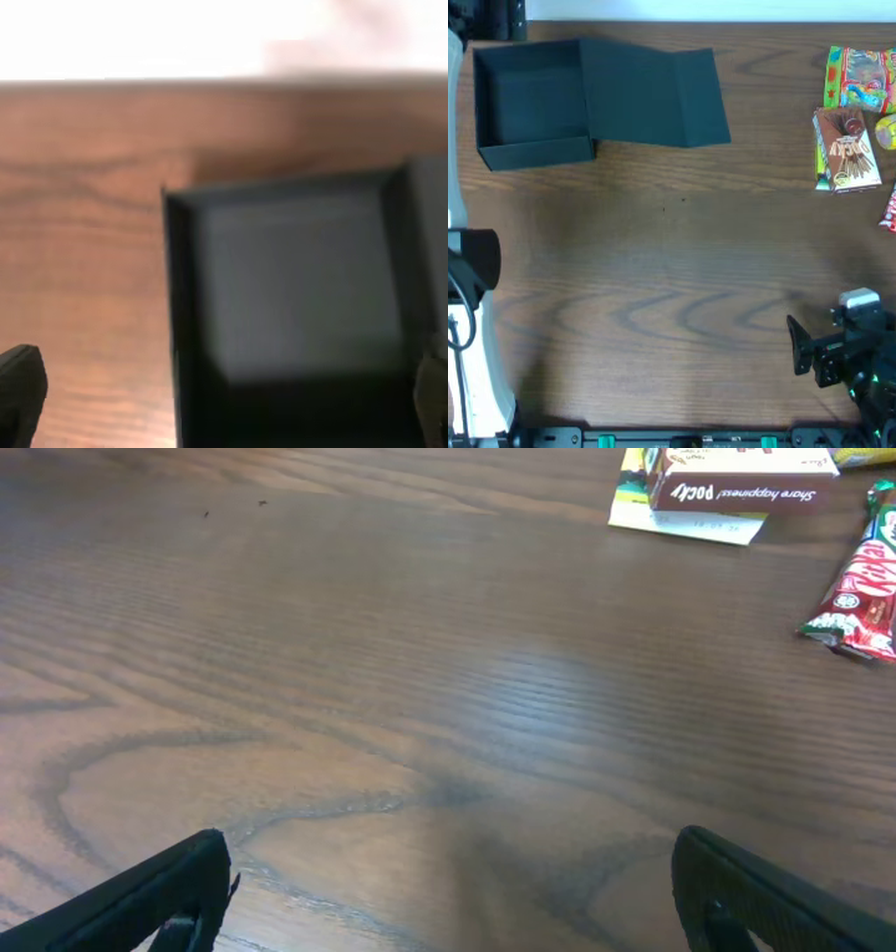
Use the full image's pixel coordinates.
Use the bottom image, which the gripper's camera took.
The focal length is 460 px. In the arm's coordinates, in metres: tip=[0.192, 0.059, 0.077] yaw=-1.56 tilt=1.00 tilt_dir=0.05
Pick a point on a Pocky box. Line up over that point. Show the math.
Pocky box: at (728, 493)
Where the gripper would land: (459, 917)
Gap right in the picture ≈ 0.146 m
Gap up in the picture ≈ 0.198 m
Picture right, in the arm's axes = (cos(yaw), sin(yaw)) = (cos(-1.56), sin(-1.56)) = (0.011, -1.000)
Picture up, in the arm's axes = (-sin(yaw), cos(yaw)) = (1.000, 0.011)
Move = gap right * picture right + gap up * picture up = 0.146 * (0.011, -1.000) + 0.198 * (1.000, 0.011) = (0.200, -0.144) m
Goal = tip + move = (0.192, 0.059) + (0.200, -0.144) = (0.392, -0.085) m
Distance to move = sqrt(0.200^2 + (-0.144)^2) = 0.246 m
Already lined up (within 0.02 m)? 0.246 >= 0.02, so no
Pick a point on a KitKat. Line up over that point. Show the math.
KitKat: at (861, 595)
Where the gripper would land: (459, 917)
Gap right in the picture ≈ 0.192 m
Gap up in the picture ≈ 0.135 m
Picture right, in the arm's axes = (cos(yaw), sin(yaw)) = (cos(-1.56), sin(-1.56)) = (0.011, -1.000)
Picture up, in the arm's axes = (-sin(yaw), cos(yaw)) = (1.000, 0.011)
Move = gap right * picture right + gap up * picture up = 0.192 * (0.011, -1.000) + 0.135 * (1.000, 0.011) = (0.137, -0.191) m
Goal = tip + move = (0.192, 0.059) + (0.137, -0.191) = (0.329, -0.132) m
Distance to move = sqrt(0.137^2 + (-0.191)^2) = 0.235 m
Already lined up (within 0.02 m)? 0.235 >= 0.02, so no
